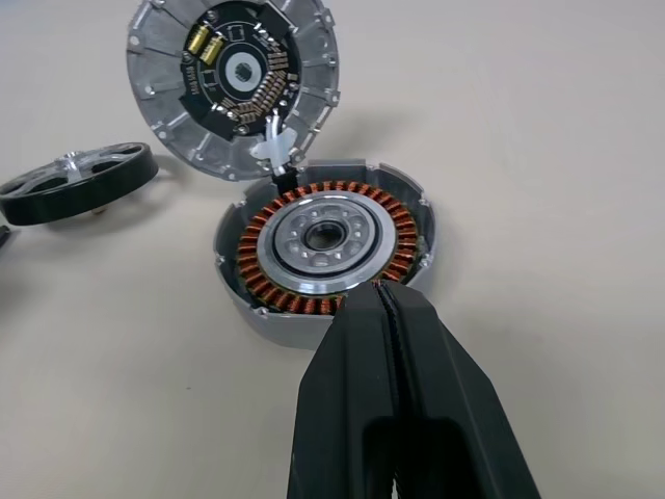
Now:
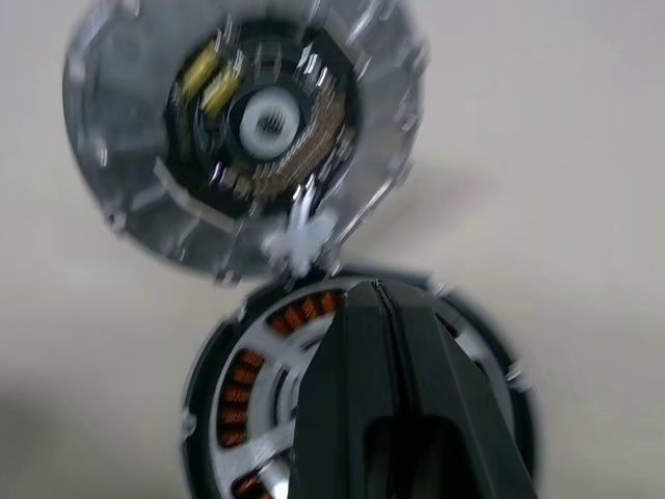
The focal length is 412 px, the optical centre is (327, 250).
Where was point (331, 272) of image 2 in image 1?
[301, 170]
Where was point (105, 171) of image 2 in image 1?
[149, 108]
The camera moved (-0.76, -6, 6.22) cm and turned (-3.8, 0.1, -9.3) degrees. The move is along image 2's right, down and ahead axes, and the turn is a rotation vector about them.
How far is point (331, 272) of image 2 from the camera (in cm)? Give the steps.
Match in image 1: (301, 170)
Lens distortion: small
Without the rotation = (301, 170) rotated by (3.8, -0.1, 9.3) degrees = (316, 138)
Parallax in y = 138 - 272 = -134 px
Pixels from centre = 138 - 250 = -112 px
Depth = (focal length * move down - pixels from centre * move ahead) / parallax = (412 * (-6) - (-112) * 6.22) / (-134) = (-2472 - (-696.64)) / (-134) = -1775.36 / (-134) = 13.2 cm
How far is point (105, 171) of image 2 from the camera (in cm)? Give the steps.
Match in image 1: (149, 108)
Lens distortion: small
Without the rotation = (149, 108) rotated by (3.8, -0.1, 9.3) degrees = (171, 49)
Parallax in y = 49 - 171 = -122 px
Pixels from centre = 49 - 250 = -201 px
Depth = (focal length * move down - pixels from centre * move ahead) / parallax = (412 * (-6) - (-201) * 6.22) / (-122) = (-2472 - (-1250.22)) / (-122) = -1221.78 / (-122) = 10.0 cm
